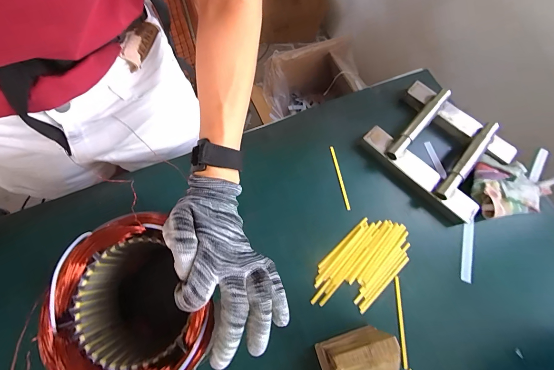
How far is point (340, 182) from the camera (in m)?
0.468
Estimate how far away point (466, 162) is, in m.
0.455
